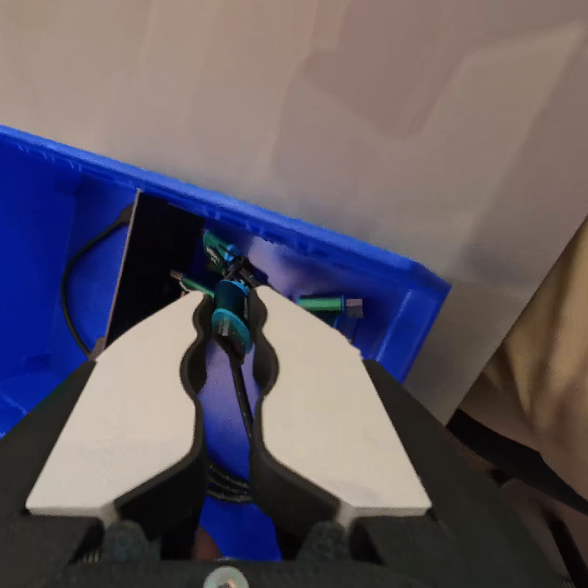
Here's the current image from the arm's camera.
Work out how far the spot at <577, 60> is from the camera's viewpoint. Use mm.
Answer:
201
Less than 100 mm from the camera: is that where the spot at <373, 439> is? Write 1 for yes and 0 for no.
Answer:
1
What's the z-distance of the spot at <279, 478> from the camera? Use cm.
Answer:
6.6
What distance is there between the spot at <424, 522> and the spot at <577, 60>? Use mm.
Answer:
218
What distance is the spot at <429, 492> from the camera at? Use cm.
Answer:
6.7
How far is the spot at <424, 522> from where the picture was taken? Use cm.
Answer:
6.2
